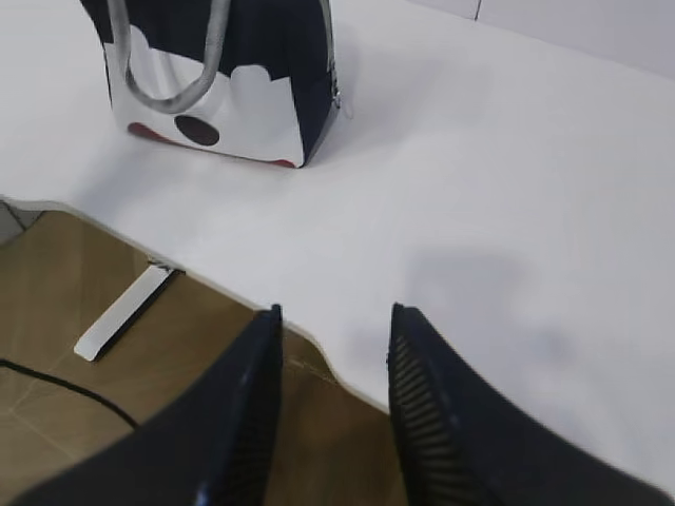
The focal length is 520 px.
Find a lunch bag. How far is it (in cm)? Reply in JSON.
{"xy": [227, 79], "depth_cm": 50.1}
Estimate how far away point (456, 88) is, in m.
0.685
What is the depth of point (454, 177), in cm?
58.8
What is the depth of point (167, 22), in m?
0.479
